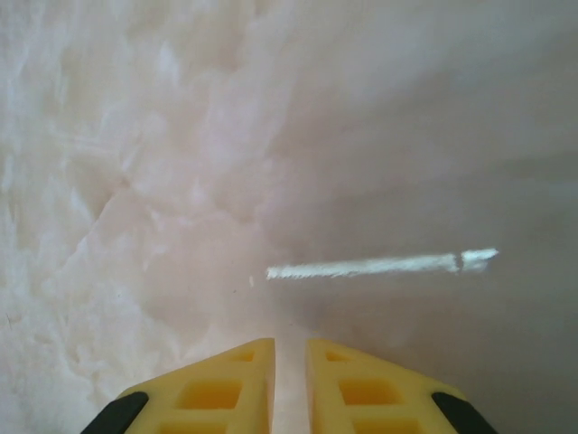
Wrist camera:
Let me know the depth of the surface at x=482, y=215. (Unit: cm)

~7.8 cm

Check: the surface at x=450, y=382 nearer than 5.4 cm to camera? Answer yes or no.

no

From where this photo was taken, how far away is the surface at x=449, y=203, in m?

~0.081 m

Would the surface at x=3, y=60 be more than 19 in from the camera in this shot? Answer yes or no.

no

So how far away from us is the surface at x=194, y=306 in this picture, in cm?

~12.8 cm

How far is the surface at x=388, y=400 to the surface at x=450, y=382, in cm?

~2.3 cm

